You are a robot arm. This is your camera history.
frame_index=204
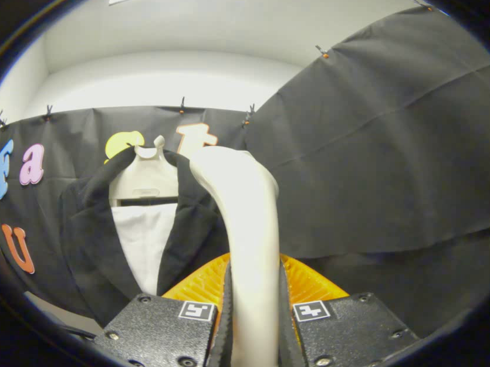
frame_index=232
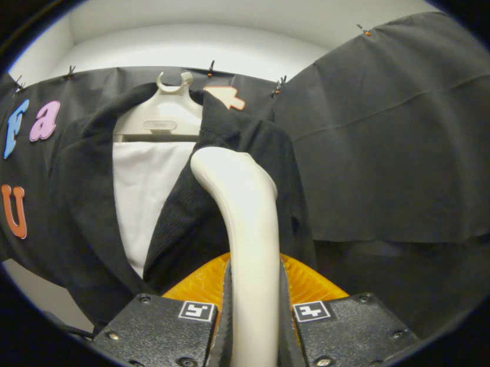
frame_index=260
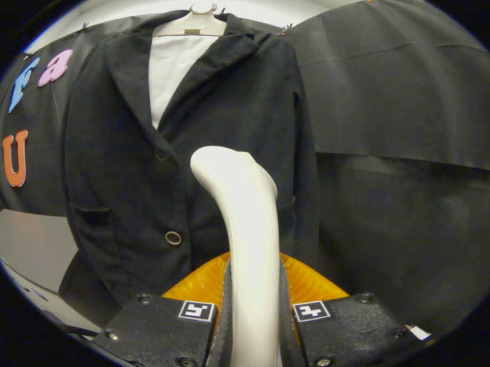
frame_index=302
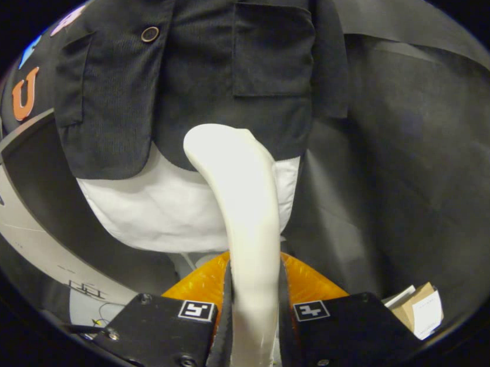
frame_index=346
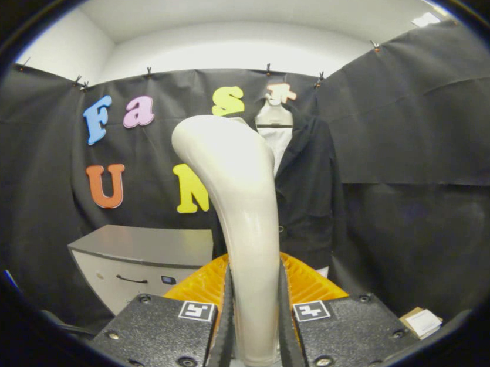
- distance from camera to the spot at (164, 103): 86.9 cm
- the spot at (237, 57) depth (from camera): 95.2 cm
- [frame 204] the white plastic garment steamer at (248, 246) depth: 11.0 cm
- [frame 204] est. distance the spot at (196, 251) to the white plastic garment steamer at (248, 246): 17.7 cm
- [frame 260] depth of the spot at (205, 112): 23.1 cm
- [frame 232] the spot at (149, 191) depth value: 19.8 cm
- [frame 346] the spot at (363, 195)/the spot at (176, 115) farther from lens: The spot at (176, 115)
